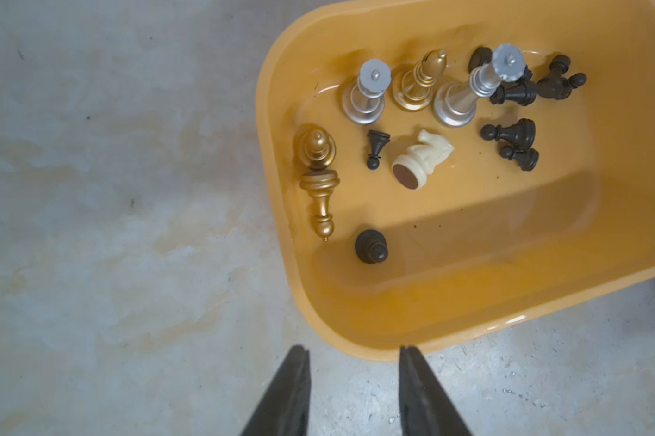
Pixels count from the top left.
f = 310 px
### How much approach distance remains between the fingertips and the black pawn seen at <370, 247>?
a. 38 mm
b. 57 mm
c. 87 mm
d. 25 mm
c. 87 mm

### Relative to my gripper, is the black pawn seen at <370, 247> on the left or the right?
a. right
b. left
a. right

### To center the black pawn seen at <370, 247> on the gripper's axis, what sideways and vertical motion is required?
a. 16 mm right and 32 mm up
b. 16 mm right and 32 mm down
b. 16 mm right and 32 mm down

